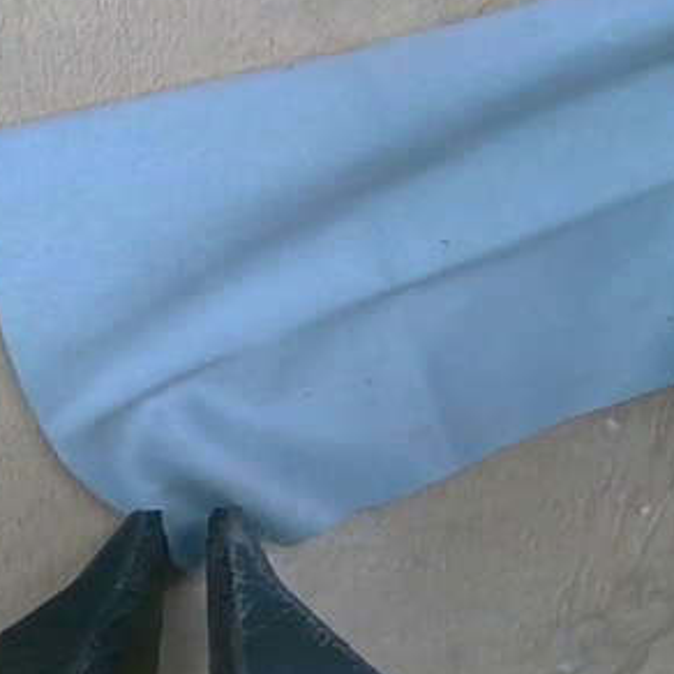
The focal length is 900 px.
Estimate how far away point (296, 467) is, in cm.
15.7
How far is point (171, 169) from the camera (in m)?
0.144
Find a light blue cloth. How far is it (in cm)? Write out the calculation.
Location: (294, 289)
Opposite edges: (341, 56), (442, 476)
Span in pixels = √((442 - 341)² + (476 - 56)²) = 432 px
True span ≈ 7.6 cm
Distance = focal length · true span / span in pixels = 900 · 7.6 / 432 = 15.8 cm
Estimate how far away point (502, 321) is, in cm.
16.4
